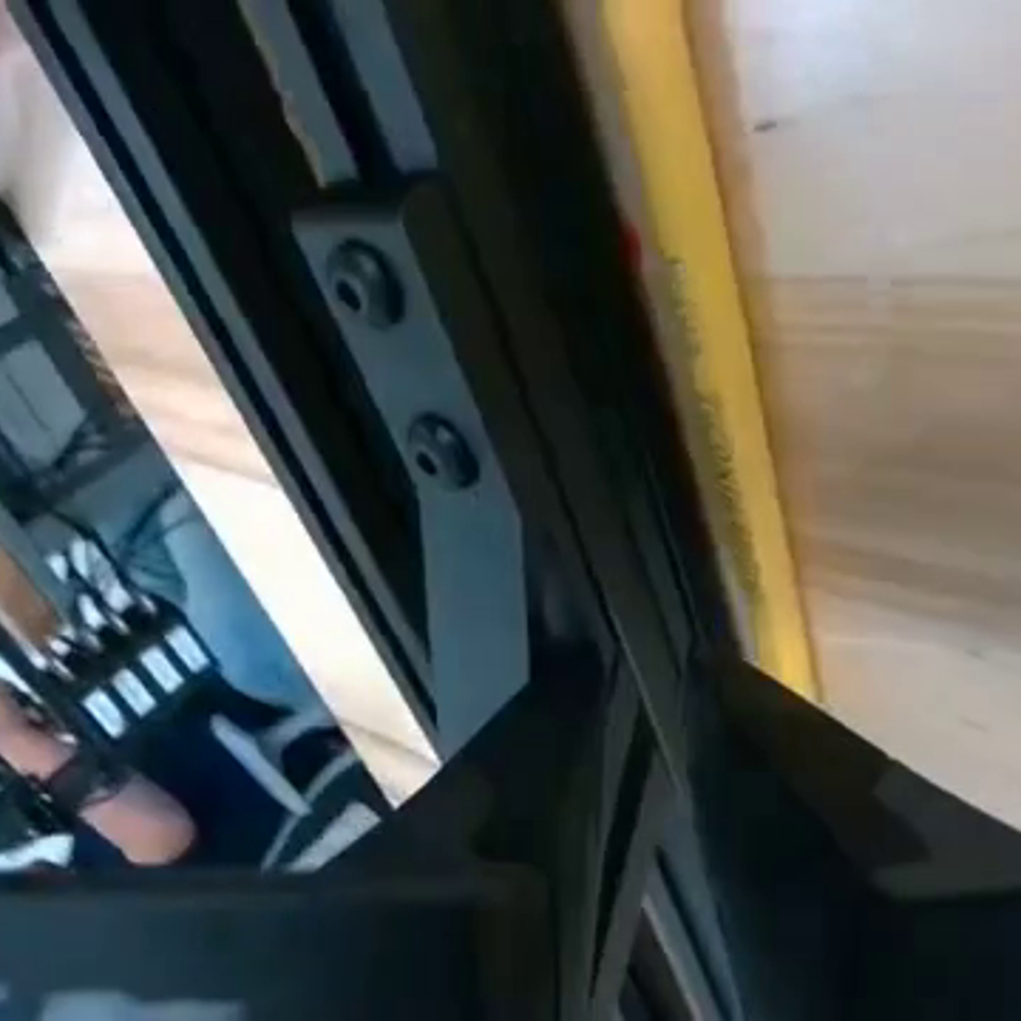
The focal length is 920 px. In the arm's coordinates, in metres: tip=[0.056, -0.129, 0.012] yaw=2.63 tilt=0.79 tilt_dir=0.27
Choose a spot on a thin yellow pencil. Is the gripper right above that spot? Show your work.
Thin yellow pencil: at (699, 341)
Spot straight below the gripper: (743, 545)
Gap right in the image ≈ -0.012 m
Gap up in the image ≈ 0.026 m
Image right, in the arm's axes = (cos(yaw), sin(yaw)) = (cos(2.63), sin(2.63)) = (-0.872, 0.490)
Image up, in the arm's axes = (-sin(yaw), cos(yaw)) = (-0.490, -0.872)
Move = gap right × image right + gap up × image up = -0.012 × (-0.872, 0.490) + 0.026 × (-0.490, -0.872) = (-0.002, -0.029) m
Target = tip + move = (0.056, -0.129) + (-0.002, -0.029) = (0.054, -0.158) m
Distance to move = √((-0.002)² + (-0.029)²) = 0.029 m
Lined up (within 0.02 m)? 0.029 ≥ 0.02, so no
